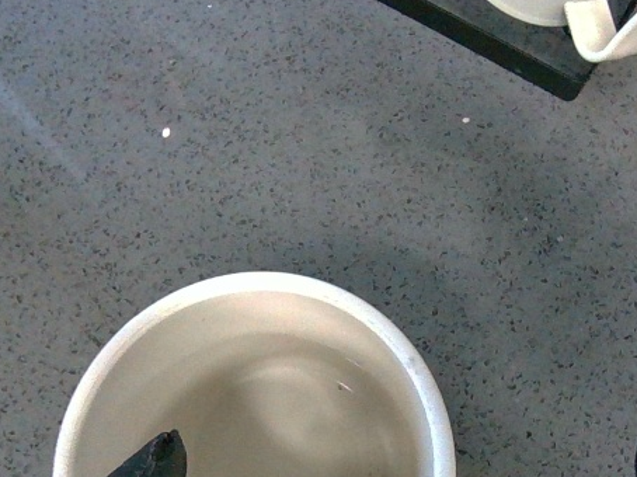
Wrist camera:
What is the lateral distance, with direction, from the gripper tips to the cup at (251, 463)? 1.8 in to the left.
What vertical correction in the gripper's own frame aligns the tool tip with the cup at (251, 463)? Move the gripper 3.4 in down.
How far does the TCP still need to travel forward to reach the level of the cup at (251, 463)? 3.2 in or so.
